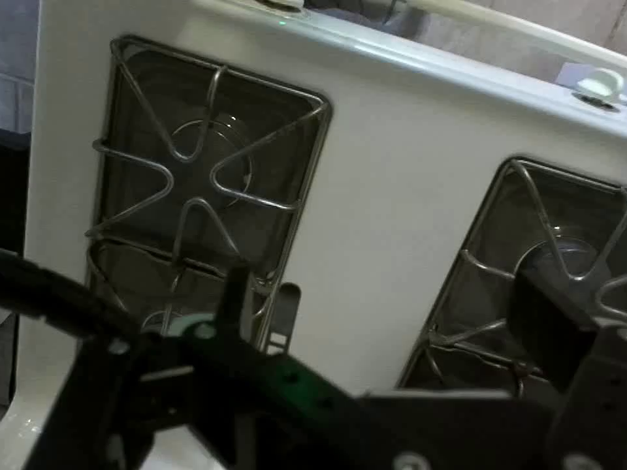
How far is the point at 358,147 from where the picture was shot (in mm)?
477

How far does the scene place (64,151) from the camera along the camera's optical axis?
497mm

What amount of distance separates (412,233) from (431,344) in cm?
13.9

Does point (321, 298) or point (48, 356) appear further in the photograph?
point (48, 356)

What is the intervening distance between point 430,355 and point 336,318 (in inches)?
4.57

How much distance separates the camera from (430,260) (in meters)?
0.515

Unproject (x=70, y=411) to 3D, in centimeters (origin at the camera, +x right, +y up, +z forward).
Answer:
(-4.3, -3.1, 8.3)

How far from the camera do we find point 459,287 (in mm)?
526

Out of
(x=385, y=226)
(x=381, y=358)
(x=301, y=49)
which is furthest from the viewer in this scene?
(x=381, y=358)

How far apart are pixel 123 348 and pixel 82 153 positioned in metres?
0.458

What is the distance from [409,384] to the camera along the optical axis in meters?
0.575

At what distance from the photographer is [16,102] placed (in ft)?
4.074

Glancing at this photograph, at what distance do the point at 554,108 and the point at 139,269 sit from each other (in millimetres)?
459

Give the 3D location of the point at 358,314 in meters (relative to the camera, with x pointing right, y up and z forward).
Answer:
(0.050, -0.091, 0.544)

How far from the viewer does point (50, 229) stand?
1.748 feet

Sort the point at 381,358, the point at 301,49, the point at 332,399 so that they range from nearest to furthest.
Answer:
the point at 332,399 → the point at 301,49 → the point at 381,358

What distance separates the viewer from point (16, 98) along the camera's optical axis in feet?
4.065

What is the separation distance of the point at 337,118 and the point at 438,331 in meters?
0.263

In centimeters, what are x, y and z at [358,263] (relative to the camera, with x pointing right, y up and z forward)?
(4.9, -3.1, 52.2)

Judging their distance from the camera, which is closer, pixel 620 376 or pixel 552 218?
pixel 620 376

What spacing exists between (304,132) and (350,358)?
0.882 ft

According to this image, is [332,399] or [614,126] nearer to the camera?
[332,399]

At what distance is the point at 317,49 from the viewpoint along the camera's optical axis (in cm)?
44.5
